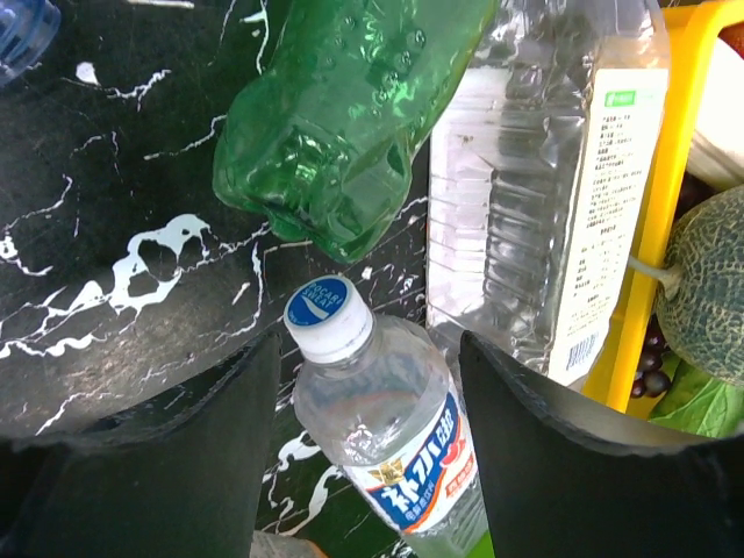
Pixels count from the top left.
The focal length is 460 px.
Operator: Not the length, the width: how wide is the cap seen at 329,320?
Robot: About 0.028 m
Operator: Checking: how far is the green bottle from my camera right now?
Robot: About 0.123 m
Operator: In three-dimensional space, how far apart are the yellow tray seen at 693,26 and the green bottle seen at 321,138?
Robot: About 0.210 m
